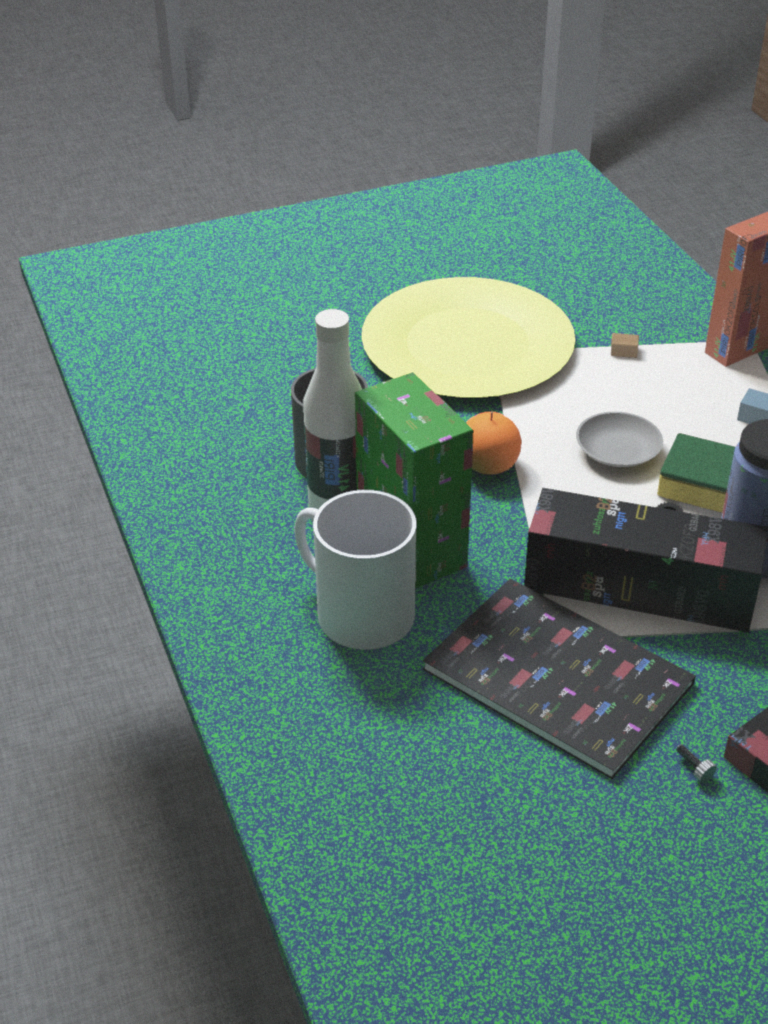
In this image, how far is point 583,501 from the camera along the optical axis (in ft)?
4.431

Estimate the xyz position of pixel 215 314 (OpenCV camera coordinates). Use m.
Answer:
(-0.202, -0.237, 1.733)

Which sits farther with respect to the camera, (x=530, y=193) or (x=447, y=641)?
(x=530, y=193)

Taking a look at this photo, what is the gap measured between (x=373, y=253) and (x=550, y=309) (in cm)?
26.2

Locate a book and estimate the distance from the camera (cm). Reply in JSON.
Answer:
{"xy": [560, 676], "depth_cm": 127.1}

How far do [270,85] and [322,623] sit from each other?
2862mm

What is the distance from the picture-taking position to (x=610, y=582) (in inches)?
52.37

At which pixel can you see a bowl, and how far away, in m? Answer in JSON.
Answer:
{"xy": [619, 438], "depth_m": 1.536}

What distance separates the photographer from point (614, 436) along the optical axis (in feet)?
5.049

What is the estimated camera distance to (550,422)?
156.5 cm

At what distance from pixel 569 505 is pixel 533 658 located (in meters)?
0.154

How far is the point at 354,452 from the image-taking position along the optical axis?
137.9 cm

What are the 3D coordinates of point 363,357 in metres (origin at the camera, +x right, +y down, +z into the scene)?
(-0.024, -0.178, 1.663)

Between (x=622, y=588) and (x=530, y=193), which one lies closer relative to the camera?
(x=622, y=588)

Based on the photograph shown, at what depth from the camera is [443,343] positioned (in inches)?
65.86

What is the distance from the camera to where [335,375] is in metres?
1.330

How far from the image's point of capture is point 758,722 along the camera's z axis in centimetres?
120.8

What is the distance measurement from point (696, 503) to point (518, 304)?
1.283 feet

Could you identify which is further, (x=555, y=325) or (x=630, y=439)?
(x=555, y=325)
